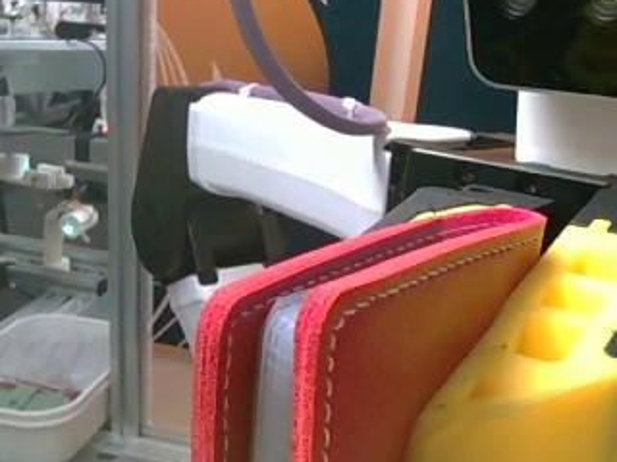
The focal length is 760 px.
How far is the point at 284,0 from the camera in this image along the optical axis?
70.5cm

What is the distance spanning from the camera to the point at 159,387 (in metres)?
0.831

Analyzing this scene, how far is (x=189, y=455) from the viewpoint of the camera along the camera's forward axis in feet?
2.633

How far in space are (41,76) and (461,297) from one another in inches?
35.63

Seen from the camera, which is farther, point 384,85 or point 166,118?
point 384,85

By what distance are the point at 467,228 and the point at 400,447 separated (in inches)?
1.59

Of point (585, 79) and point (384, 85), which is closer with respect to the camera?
point (585, 79)

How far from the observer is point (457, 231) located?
0.418 feet

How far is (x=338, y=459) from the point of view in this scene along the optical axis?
0.306 feet

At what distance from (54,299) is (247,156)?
879mm

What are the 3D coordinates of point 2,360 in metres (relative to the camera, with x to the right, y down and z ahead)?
(-0.355, 0.151, 0.870)

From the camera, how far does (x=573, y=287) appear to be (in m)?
0.133

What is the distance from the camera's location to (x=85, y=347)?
891mm

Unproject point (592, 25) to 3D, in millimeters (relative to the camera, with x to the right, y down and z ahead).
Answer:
(56, -40, 155)

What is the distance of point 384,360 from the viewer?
0.100 meters

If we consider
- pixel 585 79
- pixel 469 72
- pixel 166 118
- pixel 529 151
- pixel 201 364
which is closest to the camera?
pixel 201 364

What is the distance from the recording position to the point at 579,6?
154 mm

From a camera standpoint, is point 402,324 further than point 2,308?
No

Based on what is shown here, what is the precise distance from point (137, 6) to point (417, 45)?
0.255 m

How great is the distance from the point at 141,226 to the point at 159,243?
17 mm

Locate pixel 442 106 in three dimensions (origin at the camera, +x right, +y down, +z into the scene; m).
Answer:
(0.121, -0.111, 0.700)

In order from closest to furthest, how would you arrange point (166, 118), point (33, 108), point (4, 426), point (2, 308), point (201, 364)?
point (201, 364), point (166, 118), point (4, 426), point (33, 108), point (2, 308)
